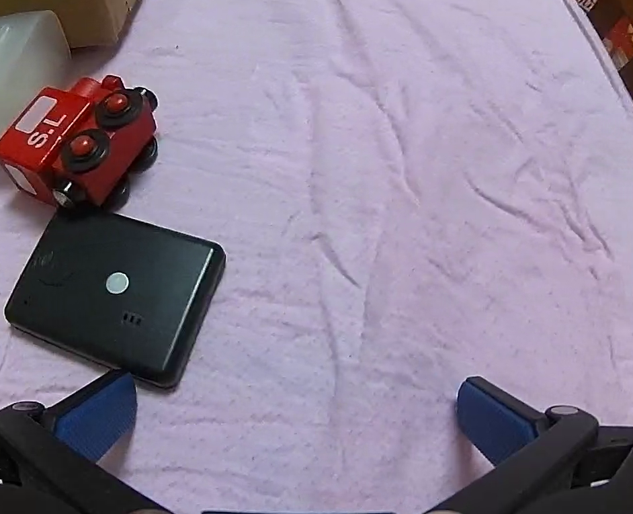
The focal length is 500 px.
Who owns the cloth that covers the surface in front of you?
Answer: I can't tell who owns the cloth from a photo.
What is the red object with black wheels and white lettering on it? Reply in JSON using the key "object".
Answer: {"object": "toy train"}
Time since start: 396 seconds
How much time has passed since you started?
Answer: 396 seconds
Is the surface at (117, 382) nearer to the camera than the red train at pixel (80, 140), or the other way round?
Answer: The surface at (117, 382)
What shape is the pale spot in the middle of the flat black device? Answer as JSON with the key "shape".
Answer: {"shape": "circle"}
